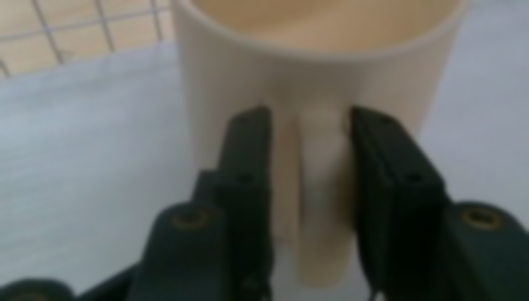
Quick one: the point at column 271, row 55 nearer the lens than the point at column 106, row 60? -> yes
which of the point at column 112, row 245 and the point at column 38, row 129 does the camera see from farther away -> the point at column 38, row 129
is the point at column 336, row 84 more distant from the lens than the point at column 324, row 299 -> no
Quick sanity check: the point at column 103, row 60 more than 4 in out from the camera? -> yes
